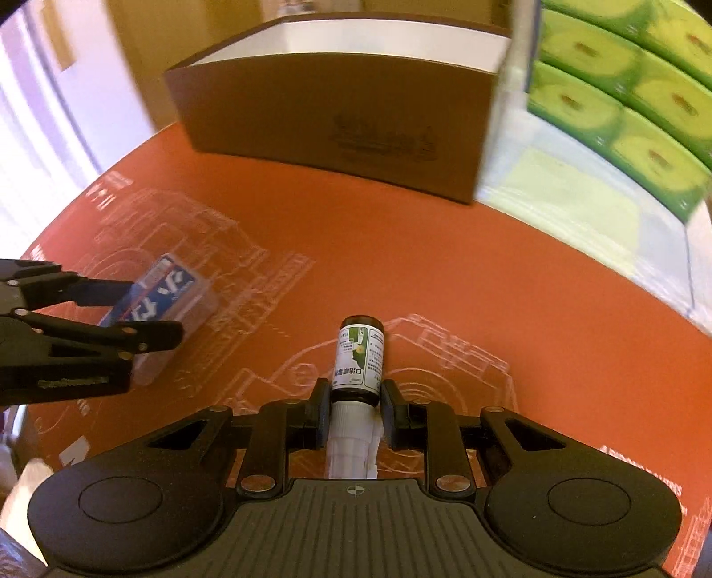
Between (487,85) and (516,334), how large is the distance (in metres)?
0.16

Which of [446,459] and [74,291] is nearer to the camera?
[446,459]

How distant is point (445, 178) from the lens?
9.80 inches

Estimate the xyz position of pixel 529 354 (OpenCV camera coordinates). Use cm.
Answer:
(10.6, 2.9, 18.2)

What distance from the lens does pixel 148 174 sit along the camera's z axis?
324 mm

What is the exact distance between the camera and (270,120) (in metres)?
0.27

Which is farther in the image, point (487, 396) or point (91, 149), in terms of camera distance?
point (91, 149)

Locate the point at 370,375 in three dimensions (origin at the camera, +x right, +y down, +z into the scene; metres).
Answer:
(0.006, 0.028, 0.134)

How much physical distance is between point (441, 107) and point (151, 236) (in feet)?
0.87

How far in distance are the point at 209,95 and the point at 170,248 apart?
166mm

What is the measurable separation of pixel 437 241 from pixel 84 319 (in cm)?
29.7

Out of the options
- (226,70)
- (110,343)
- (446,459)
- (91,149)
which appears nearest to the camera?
(446,459)

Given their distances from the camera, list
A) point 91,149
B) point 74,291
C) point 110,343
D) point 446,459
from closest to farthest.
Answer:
point 446,459 → point 110,343 → point 74,291 → point 91,149

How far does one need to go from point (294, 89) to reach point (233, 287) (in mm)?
170

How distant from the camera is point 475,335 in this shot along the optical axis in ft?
0.63

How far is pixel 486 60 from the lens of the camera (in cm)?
31.7

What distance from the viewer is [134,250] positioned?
0.25 meters

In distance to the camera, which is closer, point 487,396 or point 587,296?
point 487,396

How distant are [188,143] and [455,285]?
37.2 cm

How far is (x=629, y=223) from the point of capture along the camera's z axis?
9.38 inches

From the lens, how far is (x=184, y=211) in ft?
0.90

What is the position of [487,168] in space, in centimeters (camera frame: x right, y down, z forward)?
(12.6, -13.2, 27.9)

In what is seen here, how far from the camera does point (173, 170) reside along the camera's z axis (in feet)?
1.05
